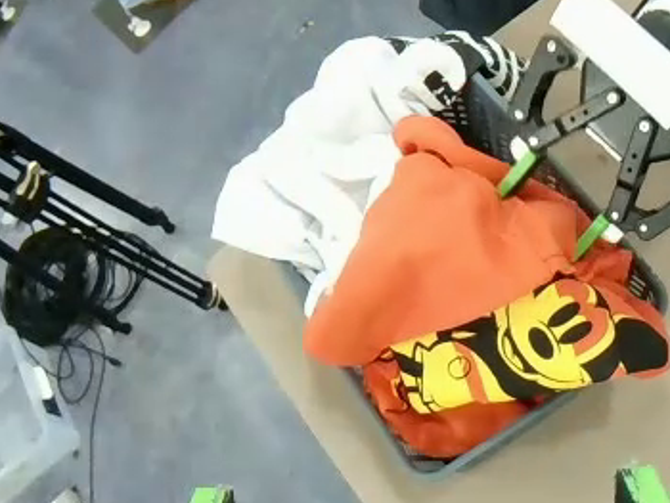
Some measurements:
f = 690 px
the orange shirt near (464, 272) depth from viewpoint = 0.41 metres
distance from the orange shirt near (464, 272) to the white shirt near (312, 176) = 0.19 metres
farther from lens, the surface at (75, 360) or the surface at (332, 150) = the surface at (75, 360)
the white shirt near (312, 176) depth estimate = 0.56 metres
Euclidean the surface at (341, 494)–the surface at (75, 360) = 0.85 metres
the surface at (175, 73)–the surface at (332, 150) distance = 1.66 metres
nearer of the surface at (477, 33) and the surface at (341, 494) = the surface at (477, 33)
